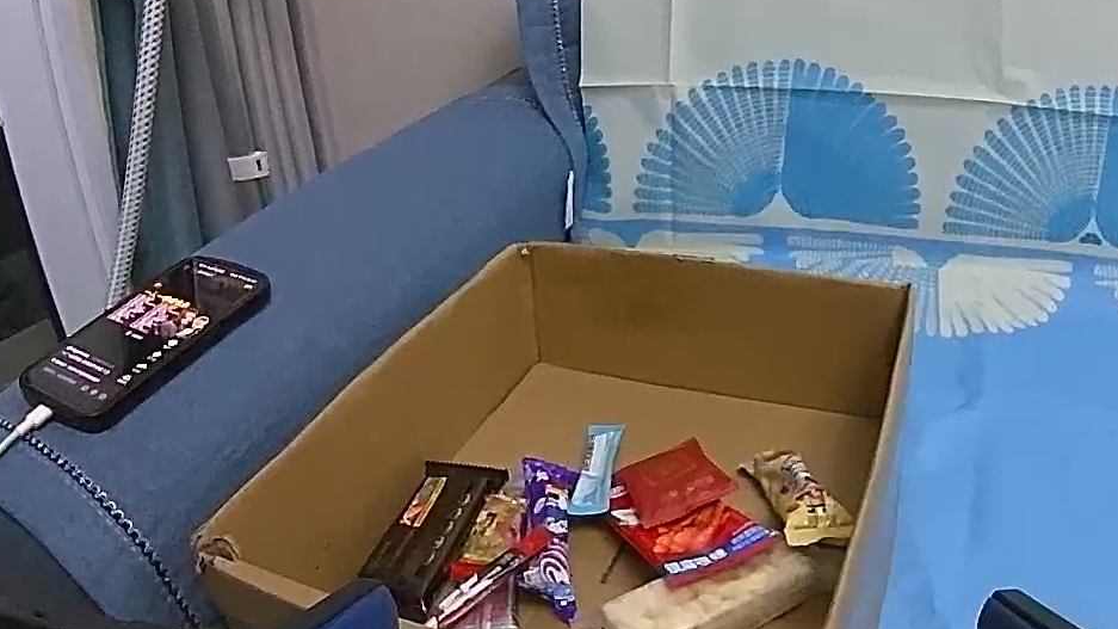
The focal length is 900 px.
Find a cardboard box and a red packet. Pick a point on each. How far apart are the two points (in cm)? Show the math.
Cardboard box: at (561, 339), depth ≈ 64.9 cm
Red packet: at (680, 479), depth ≈ 48.9 cm
Difference across the image ≈ 12.2 cm
Depth difference = 64.9 − 48.9 = 16.0 cm
Straight-line distance = √(difference across the image² + depth difference²) = √(12.2² + 16.0²) = 20.1 cm
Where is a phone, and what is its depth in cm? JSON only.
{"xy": [196, 301], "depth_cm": 46.9}
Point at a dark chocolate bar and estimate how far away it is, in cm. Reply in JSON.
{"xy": [414, 549], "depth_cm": 46.6}
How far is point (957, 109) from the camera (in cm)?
76.6
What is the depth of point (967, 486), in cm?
57.1
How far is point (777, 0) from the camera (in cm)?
77.1
